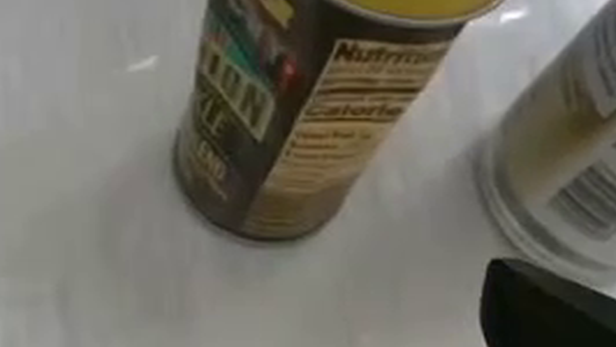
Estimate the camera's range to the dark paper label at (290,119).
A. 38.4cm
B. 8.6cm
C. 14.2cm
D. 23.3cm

C

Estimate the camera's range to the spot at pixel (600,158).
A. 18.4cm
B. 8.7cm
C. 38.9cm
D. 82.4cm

A

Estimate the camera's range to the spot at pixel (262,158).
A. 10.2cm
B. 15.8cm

B

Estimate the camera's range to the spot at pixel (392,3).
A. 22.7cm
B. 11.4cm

B

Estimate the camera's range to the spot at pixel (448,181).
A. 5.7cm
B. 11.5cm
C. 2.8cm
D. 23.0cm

D

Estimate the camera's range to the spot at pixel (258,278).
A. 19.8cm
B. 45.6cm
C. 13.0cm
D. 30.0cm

A

